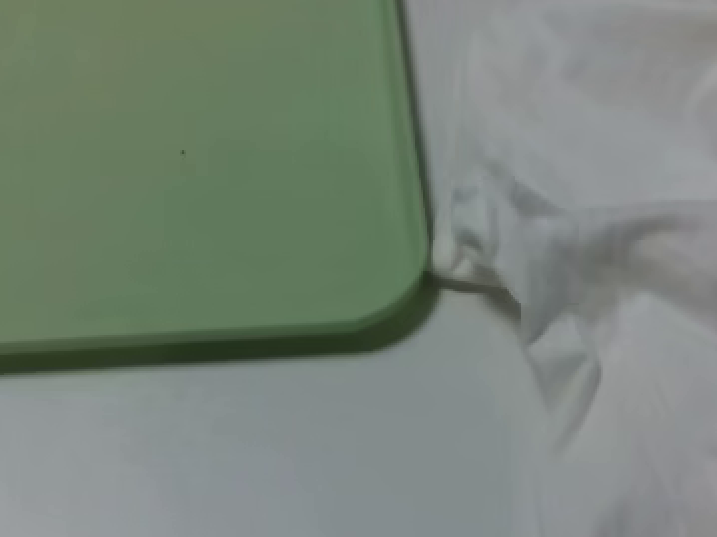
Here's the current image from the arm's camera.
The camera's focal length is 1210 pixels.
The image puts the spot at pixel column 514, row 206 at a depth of 17 in.
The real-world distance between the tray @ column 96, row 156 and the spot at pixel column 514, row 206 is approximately 6 in.
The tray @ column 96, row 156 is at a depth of 19 in.
